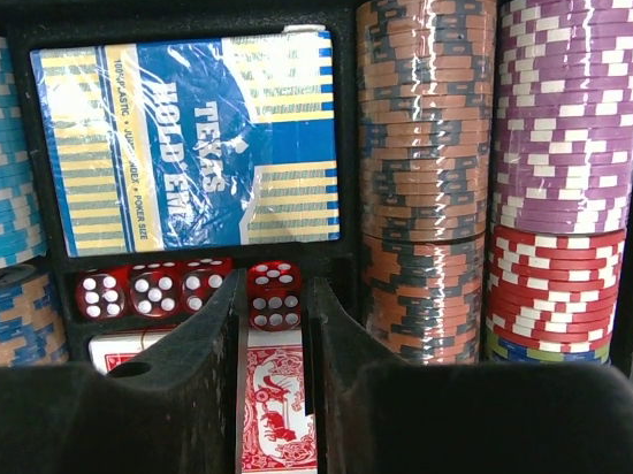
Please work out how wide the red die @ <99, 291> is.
17 mm.
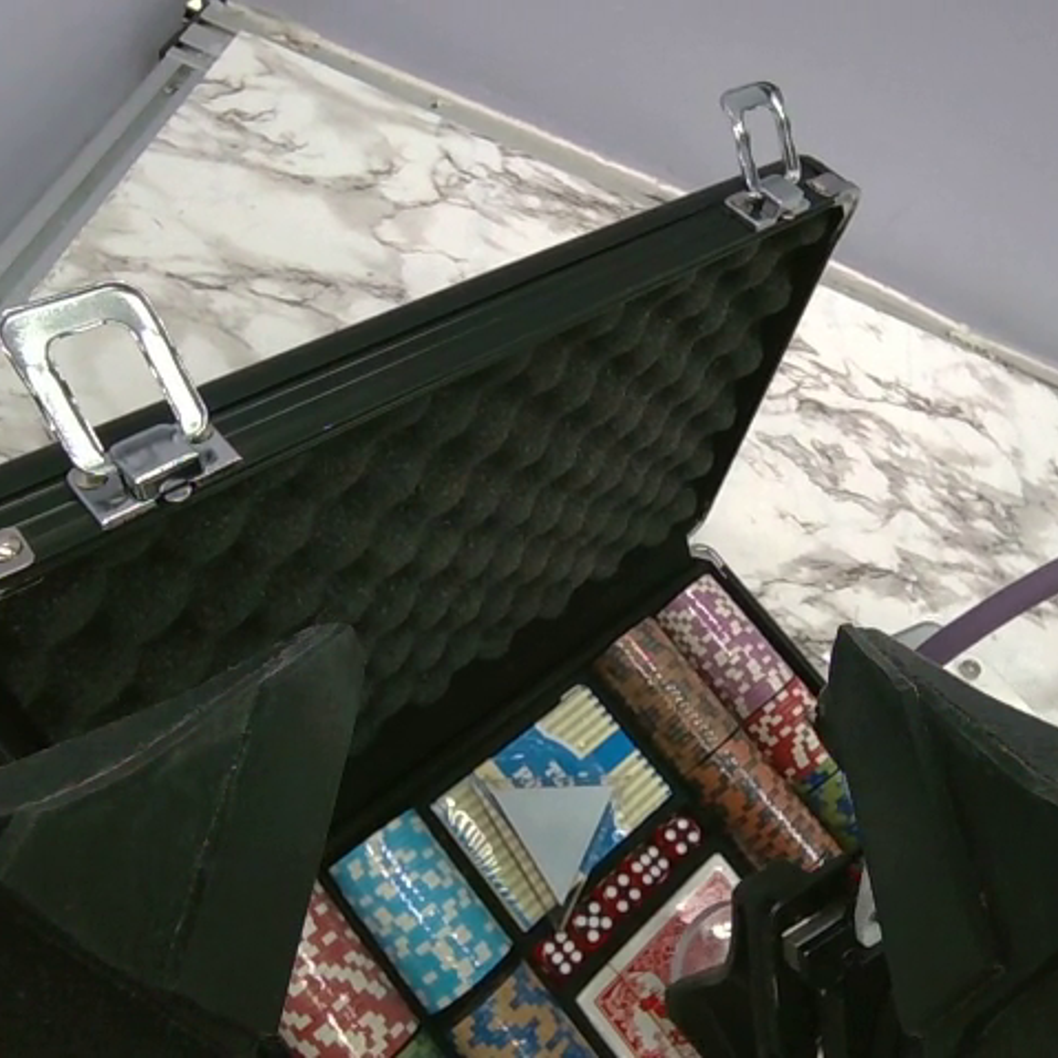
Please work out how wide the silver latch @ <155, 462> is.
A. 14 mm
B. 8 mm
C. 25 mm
C.
